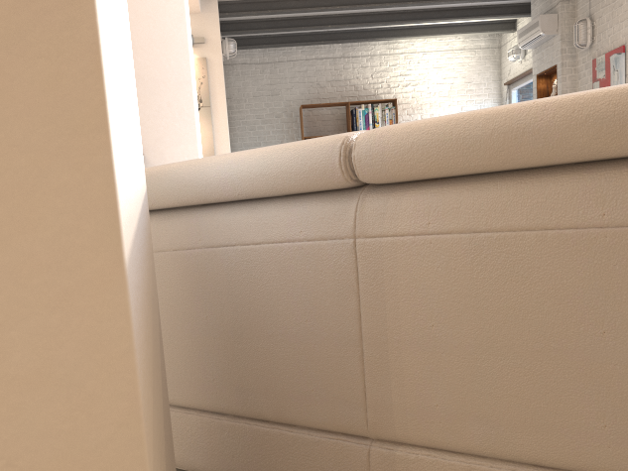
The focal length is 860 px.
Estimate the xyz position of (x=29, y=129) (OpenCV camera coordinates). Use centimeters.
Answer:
(-42, -15, 133)

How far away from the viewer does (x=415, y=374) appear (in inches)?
56.5

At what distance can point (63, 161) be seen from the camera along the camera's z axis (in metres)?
1.33

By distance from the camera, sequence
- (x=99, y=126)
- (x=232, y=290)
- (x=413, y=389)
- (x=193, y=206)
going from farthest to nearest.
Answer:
(x=193, y=206) > (x=232, y=290) > (x=413, y=389) > (x=99, y=126)

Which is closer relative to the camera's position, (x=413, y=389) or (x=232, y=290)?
(x=413, y=389)

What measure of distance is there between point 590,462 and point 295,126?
11.6m

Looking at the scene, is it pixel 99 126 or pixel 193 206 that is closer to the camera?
pixel 99 126

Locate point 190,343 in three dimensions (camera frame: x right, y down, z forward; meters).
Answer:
(-0.27, 0.23, 1.87)

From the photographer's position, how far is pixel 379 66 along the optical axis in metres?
12.7

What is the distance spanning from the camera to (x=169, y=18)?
504 cm

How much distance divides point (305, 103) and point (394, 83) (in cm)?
129

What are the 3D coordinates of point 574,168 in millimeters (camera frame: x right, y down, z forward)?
(367, -91, 1255)

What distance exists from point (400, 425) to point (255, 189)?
53 centimetres

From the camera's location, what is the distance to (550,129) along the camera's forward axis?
123 cm

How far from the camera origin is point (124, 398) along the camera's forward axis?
4.40 ft

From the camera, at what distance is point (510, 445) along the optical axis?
1.31 metres

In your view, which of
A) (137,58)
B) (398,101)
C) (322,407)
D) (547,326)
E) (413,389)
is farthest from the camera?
(398,101)

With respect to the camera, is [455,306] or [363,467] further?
[363,467]

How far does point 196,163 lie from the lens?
1.81 metres

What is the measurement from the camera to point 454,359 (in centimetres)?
138

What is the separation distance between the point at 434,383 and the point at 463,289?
169 millimetres

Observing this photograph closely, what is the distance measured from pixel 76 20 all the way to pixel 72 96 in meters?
0.11

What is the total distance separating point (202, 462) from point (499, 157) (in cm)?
99
